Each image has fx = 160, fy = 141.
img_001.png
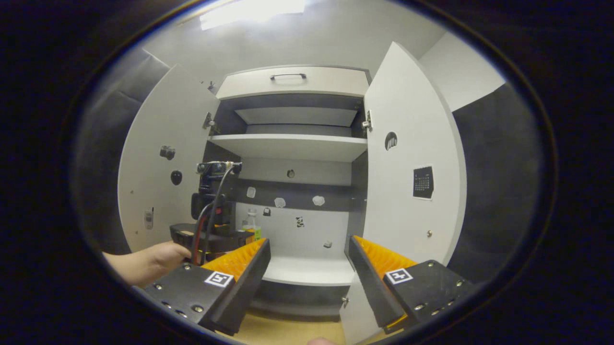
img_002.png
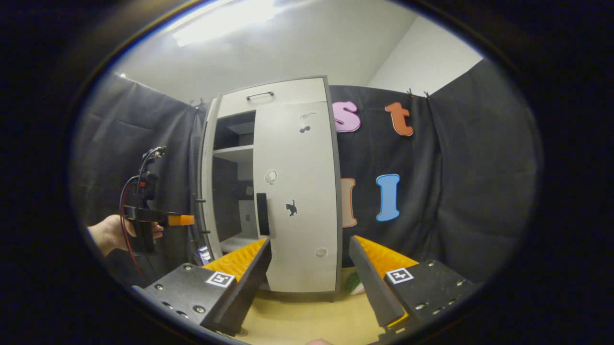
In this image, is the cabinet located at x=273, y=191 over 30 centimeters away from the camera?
yes

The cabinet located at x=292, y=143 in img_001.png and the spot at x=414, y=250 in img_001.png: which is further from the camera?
the cabinet located at x=292, y=143 in img_001.png

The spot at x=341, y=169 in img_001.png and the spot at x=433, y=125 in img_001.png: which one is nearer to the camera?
the spot at x=433, y=125 in img_001.png

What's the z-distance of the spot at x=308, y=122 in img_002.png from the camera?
49 centimeters

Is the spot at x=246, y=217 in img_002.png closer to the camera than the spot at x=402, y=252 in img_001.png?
no

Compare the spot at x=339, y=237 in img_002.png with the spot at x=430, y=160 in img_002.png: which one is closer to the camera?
the spot at x=339, y=237 in img_002.png

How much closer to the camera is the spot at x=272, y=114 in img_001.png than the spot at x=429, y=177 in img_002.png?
24 centimeters

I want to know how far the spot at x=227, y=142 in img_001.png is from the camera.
44 centimeters

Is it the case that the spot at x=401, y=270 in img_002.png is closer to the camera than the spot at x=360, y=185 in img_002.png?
yes

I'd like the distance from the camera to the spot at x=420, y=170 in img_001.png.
16 centimeters

